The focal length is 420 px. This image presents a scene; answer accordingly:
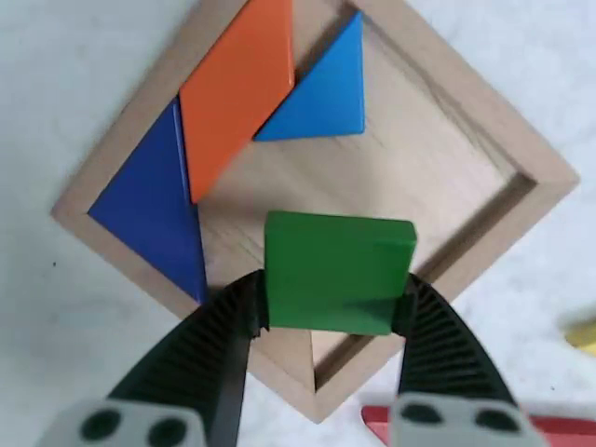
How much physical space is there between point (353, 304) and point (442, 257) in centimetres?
4.4

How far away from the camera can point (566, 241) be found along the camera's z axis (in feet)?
0.48

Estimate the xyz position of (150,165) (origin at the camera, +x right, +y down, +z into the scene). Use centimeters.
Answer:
(-5.0, -1.9, 13.4)

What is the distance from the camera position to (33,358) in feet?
0.51

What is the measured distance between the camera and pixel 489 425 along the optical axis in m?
0.07

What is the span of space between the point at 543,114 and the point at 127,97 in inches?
5.16

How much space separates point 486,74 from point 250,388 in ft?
0.45

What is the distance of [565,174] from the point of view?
0.14 m

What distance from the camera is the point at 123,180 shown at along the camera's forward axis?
0.14m

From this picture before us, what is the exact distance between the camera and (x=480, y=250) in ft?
0.47

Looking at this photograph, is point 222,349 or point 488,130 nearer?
point 222,349

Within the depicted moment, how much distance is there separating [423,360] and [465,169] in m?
0.07

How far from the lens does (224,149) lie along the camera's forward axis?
131 millimetres

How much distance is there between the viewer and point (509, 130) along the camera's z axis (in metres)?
0.13

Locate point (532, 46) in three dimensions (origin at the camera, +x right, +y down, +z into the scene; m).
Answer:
(0.068, -0.054, 0.129)

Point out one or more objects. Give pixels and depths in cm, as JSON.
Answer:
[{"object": "square wooden tray", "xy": [521, 182], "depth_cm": 13.8}, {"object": "dark blue triangle", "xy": [149, 205], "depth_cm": 13.7}, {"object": "orange parallelogram", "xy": [237, 89], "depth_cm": 12.6}, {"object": "light blue triangle", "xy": [320, 93], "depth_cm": 12.7}]

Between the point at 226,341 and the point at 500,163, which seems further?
the point at 500,163

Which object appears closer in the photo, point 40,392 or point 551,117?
point 551,117
